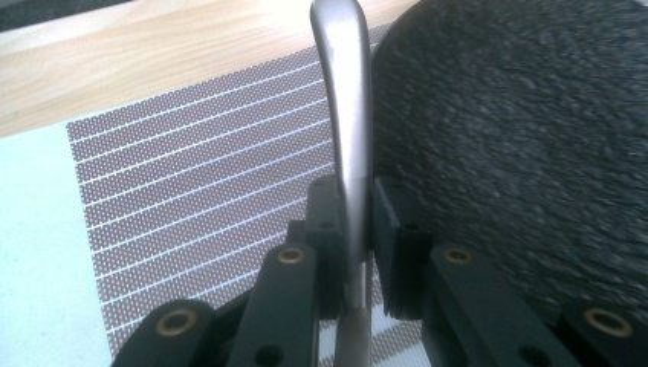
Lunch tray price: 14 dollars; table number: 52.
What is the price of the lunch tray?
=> 14 dollars
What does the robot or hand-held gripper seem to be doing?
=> Holding a utensil by a plate
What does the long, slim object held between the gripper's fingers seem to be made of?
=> It seems to be made of metal.
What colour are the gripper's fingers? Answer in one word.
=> Black
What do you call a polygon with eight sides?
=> A polygon with eight sides is called an octagon.
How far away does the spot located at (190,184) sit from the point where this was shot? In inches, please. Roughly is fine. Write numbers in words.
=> Seven inches.
